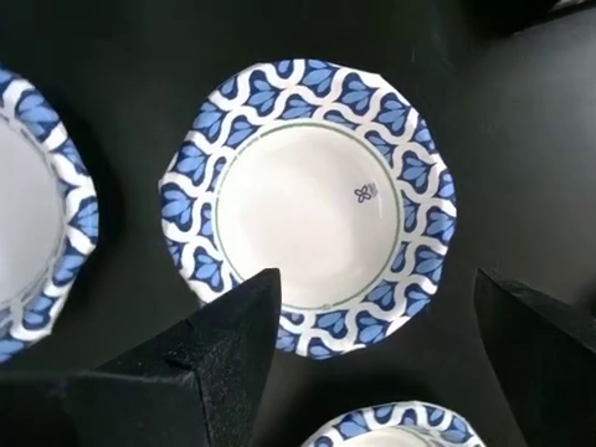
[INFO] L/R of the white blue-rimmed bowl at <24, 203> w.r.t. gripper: left
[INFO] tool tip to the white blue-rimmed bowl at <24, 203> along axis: 136 millimetres
